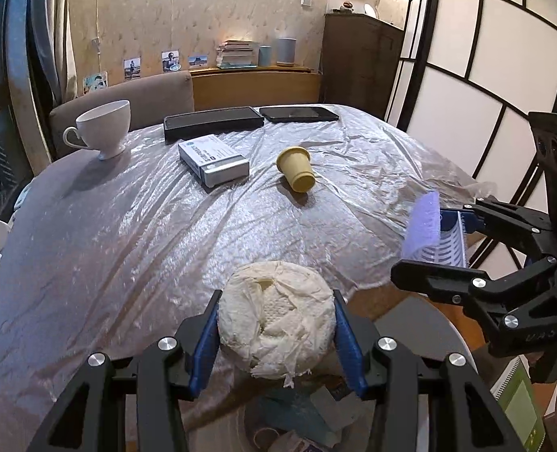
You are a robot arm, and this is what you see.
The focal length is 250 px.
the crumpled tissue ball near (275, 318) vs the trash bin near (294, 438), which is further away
The trash bin.
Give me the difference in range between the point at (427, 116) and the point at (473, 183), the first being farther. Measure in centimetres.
~65.1 cm.
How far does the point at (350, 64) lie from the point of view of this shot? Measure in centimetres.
~149.4 cm.
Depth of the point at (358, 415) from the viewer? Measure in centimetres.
~27.0 cm.
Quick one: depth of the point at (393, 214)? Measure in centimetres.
~23.1 cm.
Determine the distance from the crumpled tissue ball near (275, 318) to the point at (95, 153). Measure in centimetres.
~39.3 cm.
